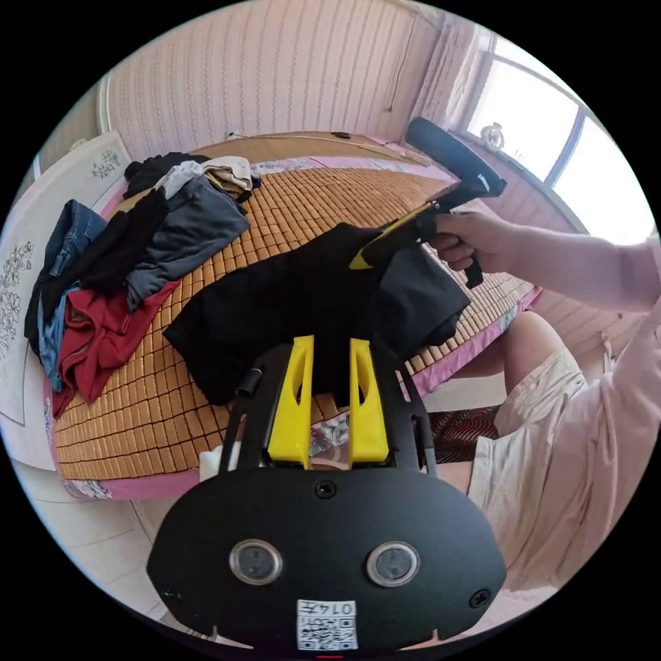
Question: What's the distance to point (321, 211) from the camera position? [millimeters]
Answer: Roughly 505 mm

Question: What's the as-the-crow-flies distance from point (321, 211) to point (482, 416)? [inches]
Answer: Roughly 29.5 in

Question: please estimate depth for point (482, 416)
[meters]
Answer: Roughly 0.413 m

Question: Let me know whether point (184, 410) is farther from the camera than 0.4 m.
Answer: No

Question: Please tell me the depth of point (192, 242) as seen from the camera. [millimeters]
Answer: Roughly 348 mm

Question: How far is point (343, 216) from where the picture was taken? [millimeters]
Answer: Roughly 511 mm

